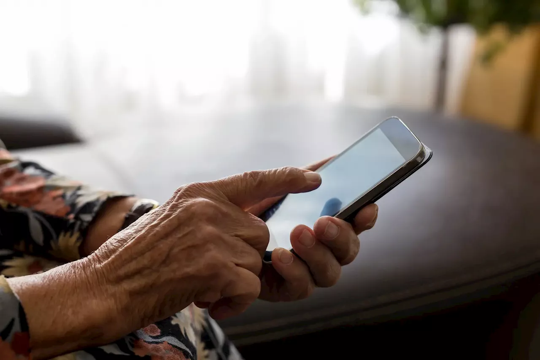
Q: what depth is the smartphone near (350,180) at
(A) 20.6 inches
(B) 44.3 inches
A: (A) 20.6 inches
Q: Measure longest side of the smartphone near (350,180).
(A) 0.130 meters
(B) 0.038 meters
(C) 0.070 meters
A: (A) 0.130 meters
